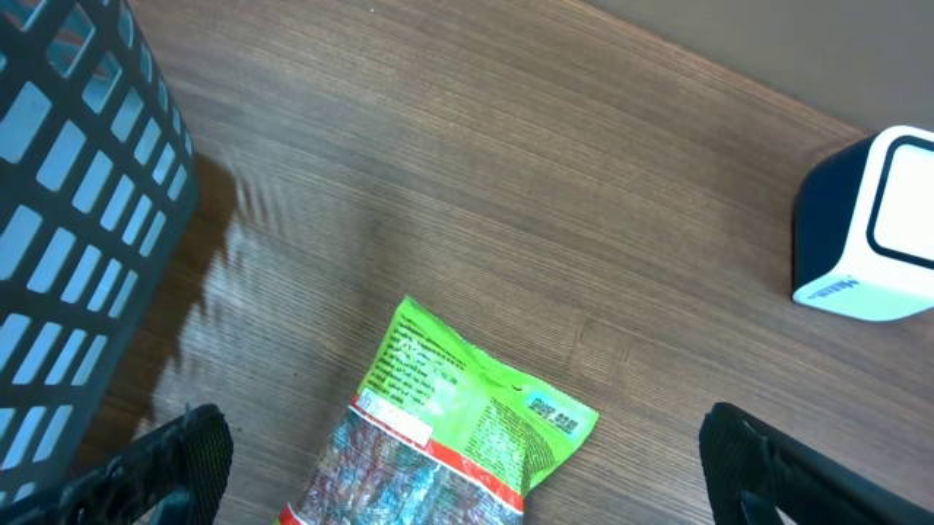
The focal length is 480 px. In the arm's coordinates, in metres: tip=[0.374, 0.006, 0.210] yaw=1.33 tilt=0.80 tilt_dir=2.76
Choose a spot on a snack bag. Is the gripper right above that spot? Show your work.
Snack bag: pixel (458, 430)
Where the gripper would land: (417, 428)
Error right in the picture: about 0.023 m
Error up in the picture: about -0.001 m
Picture right, in the arm's axes = (cos(yaw), sin(yaw)) = (cos(1.33), sin(1.33)) = (0.238, 0.971)
Picture up, in the arm's axes = (-sin(yaw), cos(yaw)) = (-0.971, 0.238)
Move = error right * picture right + error up * picture up = 0.023 * (0.238, 0.971) + (-0.001) * (-0.971, 0.238) = (0.006, 0.022) m
Goal = tip + move = (0.374, 0.006) + (0.006, 0.022) = (0.380, 0.028) m
Distance to move = sqrt(0.006^2 + 0.022^2) = 0.023 m
Lined up (within 0.02 m)? 0.023 >= 0.02, so no
